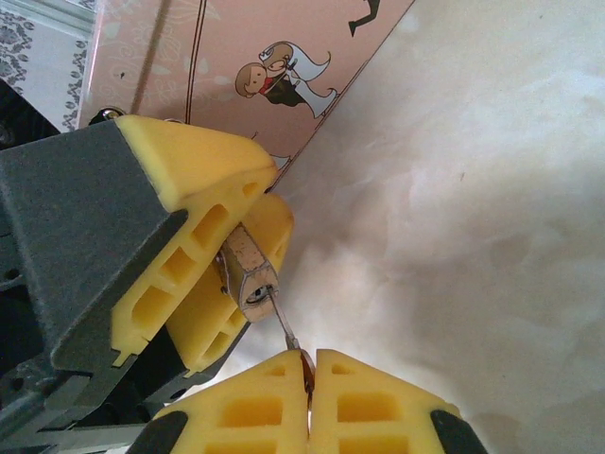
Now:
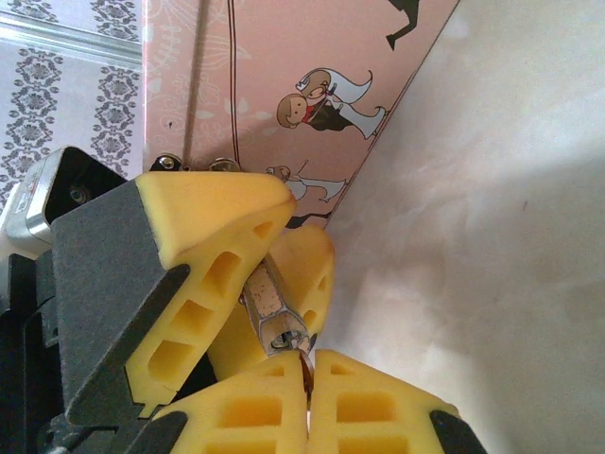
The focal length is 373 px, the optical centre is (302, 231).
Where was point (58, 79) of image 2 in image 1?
out of view
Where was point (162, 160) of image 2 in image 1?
[106, 113]
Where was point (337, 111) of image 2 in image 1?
[293, 86]
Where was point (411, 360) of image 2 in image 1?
[352, 317]
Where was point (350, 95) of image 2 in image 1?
[308, 72]
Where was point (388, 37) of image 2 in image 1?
[350, 23]
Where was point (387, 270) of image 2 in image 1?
[330, 237]
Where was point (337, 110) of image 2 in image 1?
[294, 85]
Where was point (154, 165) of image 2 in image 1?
[96, 117]
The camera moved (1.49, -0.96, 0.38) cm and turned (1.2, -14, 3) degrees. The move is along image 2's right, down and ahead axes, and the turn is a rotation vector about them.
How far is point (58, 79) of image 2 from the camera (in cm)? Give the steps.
Same point in image 1: out of view, so can't triangulate
Depth ~ 69.8 cm
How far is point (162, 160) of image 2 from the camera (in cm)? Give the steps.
Same point in image 1: (106, 113)
Lens distortion: small
With the camera's turn undone = (106, 113) rotated by (-1.2, 14, -3) degrees = (207, 139)
Shift in x = 207 - 162 = 45 px
Pixels from centre = 207 - 302 = -95 px
Depth = (focal length * move right - pixels from centre * move ahead) / shift = (373 * 1.49 - (-95) * 0.38) / 45 = (555.77 - (-36.1)) / 45 = 591.87 / 45 = 13.2 cm
